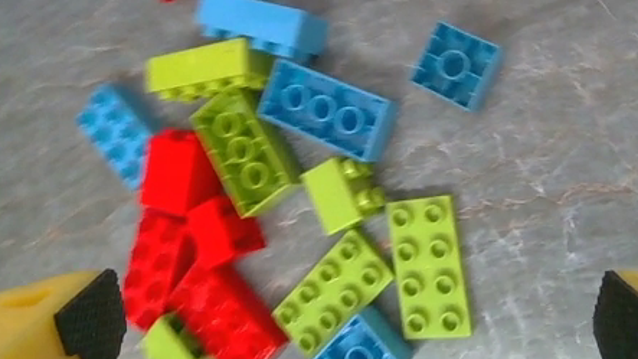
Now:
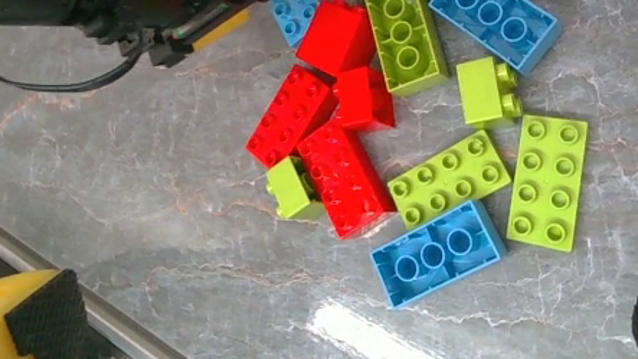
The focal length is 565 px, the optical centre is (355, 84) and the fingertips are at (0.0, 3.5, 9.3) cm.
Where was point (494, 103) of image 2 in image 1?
[348, 208]
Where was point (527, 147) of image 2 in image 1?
[399, 238]
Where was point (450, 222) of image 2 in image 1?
[343, 343]
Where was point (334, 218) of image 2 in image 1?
out of view
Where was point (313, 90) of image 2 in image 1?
[167, 235]
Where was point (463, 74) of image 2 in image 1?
[311, 183]
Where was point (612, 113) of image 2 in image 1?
[470, 176]
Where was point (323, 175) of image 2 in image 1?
[203, 324]
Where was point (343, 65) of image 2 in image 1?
[189, 202]
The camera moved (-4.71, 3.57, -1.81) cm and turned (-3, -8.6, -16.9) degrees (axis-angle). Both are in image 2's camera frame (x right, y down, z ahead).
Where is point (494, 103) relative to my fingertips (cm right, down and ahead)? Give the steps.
Same point in image 1: (348, 208)
Lens distortion: small
With the camera's turn undone = (348, 208) rotated by (3, 8.6, 16.9) degrees = (400, 183)
Disparity in x = 400 − 494 = -94 px
Pixels from centre = 400 − 355 = 45 px
Depth = (focal length × move right − pixels from centre × move ahead) / disparity = (565 × (-4.71) − 45 × (-1.81)) / (-94) = (-2661.15 − (-81.45)) / (-94) = -2579.7 / (-94) = 27.4 cm
Right of the camera = (x − centre x) × depth / focal length = (494 − 355) × 27.4 / 565 = 6.7 cm
Down from the camera = (y − centre y) × depth / focal length = (103 − 84) × 27.4 / 565 = 0.9 cm
Offset = (right, down, depth) − fingertips = (6.7, 0.9, 27.4) − (0.0, 3.5, 9.3) = (6.7, -2.6, 18.1) cm
Between the fingers? no
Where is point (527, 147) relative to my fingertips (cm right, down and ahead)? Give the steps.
Same point in image 1: (399, 238)
Lens distortion: small
With the camera's turn undone = (399, 238) rotated by (3, 8.6, 16.9) degrees = (440, 228)
Disparity in x = 440 − 527 = -87 px
Pixels from centre = 440 − 355 = 85 px
Depth = (focal length × move right − pixels from centre × move ahead) / disparity = (565 × (-4.71) − 85 × (-1.81)) / (-87) = (-2661.15 − (-153.85)) / (-87) = -2507.3 / (-87) = 28.8 cm
Right of the camera = (x − centre x) × depth / focal length = (527 − 355) × 28.8 / 565 = 8.8 cm
Down from the camera = (y − centre y) × depth / focal length = (147 − 84) × 28.8 / 565 = 3.2 cm
Offset = (right, down, depth) − fingertips = (8.8, 3.2, 28.8) − (0.0, 3.5, 9.3) = (8.8, -0.3, 19.5) cm
Between the fingers? no
